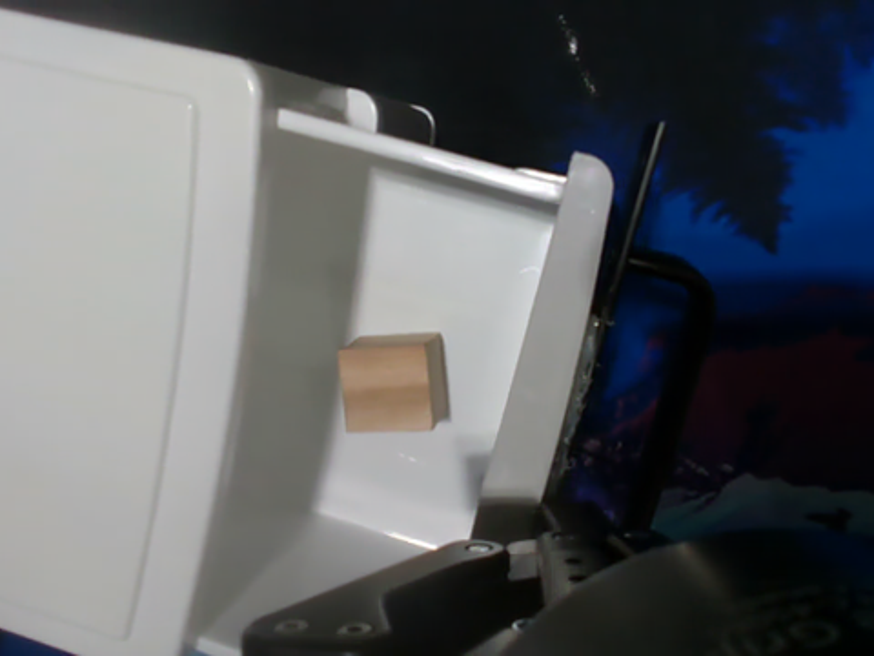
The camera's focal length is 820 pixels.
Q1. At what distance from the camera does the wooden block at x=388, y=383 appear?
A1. Approximately 28.5 cm

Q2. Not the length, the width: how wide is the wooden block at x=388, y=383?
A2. Approximately 3.7 cm

